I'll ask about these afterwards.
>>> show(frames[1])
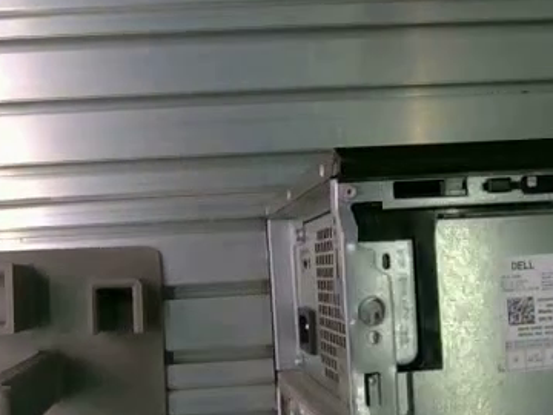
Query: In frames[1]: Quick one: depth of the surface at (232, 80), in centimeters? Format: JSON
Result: {"estimate_cm": 39}
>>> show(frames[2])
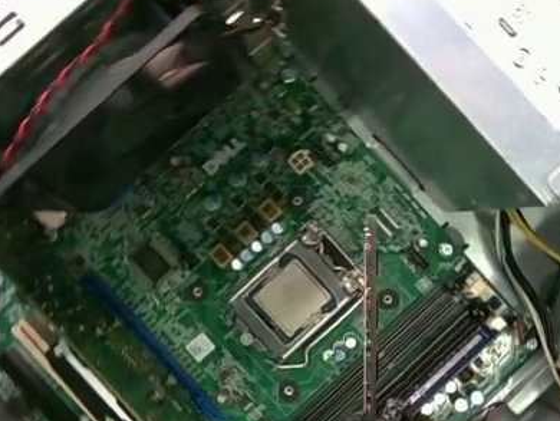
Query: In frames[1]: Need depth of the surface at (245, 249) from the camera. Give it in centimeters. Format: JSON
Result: {"estimate_cm": 38}
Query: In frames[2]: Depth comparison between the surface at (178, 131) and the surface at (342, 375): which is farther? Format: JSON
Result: {"estimate": "surface at (342, 375)"}
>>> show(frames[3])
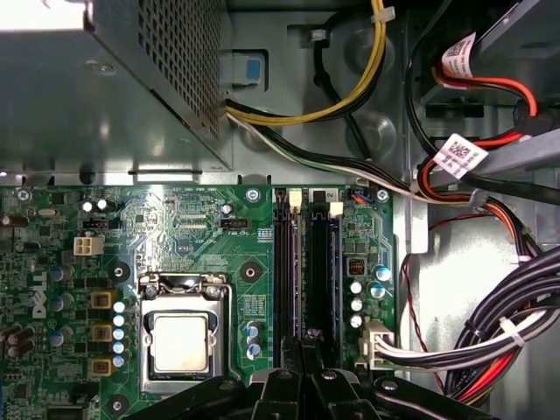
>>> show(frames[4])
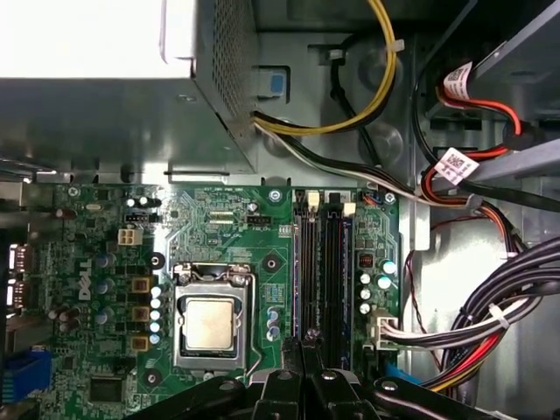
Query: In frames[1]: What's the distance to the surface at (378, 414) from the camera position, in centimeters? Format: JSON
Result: {"estimate_cm": 21}
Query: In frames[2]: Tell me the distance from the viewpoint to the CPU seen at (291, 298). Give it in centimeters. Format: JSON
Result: {"estimate_cm": 31}
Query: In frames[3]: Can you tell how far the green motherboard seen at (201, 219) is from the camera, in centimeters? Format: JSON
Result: {"estimate_cm": 20}
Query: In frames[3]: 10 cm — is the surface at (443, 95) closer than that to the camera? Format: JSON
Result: {"estimate": false}
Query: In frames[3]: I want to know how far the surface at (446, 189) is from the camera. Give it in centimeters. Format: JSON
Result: {"estimate_cm": 18}
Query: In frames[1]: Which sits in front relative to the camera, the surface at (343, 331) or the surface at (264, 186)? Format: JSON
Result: {"estimate": "surface at (343, 331)"}
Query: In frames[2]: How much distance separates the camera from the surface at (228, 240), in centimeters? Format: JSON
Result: {"estimate_cm": 32}
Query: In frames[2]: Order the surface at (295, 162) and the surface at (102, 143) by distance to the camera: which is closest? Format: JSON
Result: {"estimate": "surface at (102, 143)"}
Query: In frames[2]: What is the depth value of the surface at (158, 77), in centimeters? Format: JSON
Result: {"estimate_cm": 21}
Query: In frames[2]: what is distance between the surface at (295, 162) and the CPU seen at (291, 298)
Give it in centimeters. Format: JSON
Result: {"estimate_cm": 7}
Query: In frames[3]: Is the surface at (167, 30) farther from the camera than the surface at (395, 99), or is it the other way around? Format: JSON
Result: {"estimate": "surface at (395, 99)"}
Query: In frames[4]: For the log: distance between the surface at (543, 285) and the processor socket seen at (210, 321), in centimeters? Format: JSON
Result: {"estimate_cm": 18}
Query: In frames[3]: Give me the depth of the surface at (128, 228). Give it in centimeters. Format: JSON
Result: {"estimate_cm": 20}
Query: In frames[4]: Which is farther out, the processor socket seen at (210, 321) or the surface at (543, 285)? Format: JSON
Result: {"estimate": "processor socket seen at (210, 321)"}
